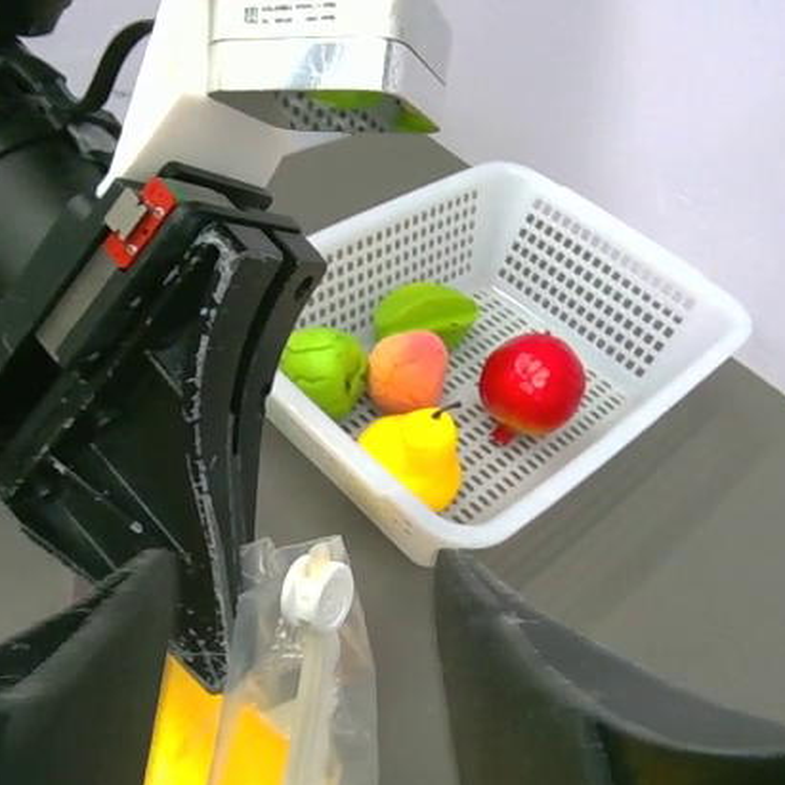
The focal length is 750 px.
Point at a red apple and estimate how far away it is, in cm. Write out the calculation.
Location: (531, 386)
Endpoints: (483, 397), (583, 372)
Span in the image = √((583 − 483)² + (397 − 372)²) = 103 px
Real span ≈ 7.4 cm
Depth = focal length × real span / span in the image = 750 × 7.4 / 103 = 53.9 cm
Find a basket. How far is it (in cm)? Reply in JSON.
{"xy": [547, 262], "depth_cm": 66.3}
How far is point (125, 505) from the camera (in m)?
0.202
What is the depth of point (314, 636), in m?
0.165
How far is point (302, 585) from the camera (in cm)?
15.9
